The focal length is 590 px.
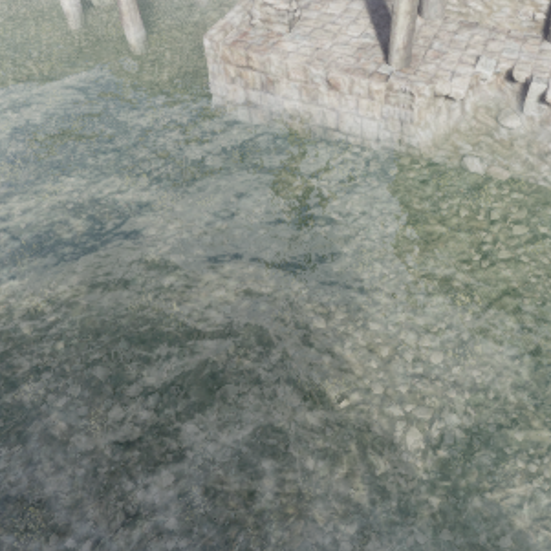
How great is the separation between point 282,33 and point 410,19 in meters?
2.70

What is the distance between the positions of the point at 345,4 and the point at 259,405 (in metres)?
8.47

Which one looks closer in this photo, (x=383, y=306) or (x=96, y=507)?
(x=96, y=507)

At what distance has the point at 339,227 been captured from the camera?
991 centimetres

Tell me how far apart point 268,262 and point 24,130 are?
642 cm

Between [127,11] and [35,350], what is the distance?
8.35 metres

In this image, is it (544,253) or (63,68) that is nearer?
(544,253)

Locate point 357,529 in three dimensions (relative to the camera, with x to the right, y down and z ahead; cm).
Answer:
(99, 289, 676)

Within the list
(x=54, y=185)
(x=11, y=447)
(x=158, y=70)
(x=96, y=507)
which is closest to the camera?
(x=96, y=507)

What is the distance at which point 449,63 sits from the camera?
10.4 metres

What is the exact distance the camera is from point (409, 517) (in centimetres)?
674

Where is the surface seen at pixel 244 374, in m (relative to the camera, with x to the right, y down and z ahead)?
(-0.36, 1.34, 8.29)

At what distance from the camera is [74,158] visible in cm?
1192

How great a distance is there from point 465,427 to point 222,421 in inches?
124

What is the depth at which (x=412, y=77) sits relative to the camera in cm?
993

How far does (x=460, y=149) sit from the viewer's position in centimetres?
1055

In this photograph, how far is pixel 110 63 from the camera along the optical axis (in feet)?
45.7

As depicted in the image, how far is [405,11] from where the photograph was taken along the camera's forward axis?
9.52 metres

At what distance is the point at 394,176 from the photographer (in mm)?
10535

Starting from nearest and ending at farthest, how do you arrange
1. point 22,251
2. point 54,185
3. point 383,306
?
point 383,306, point 22,251, point 54,185

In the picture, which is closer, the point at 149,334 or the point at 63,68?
the point at 149,334

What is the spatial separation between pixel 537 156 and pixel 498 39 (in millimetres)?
2628

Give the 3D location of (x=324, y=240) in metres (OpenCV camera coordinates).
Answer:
(0.89, -0.61, 9.76)
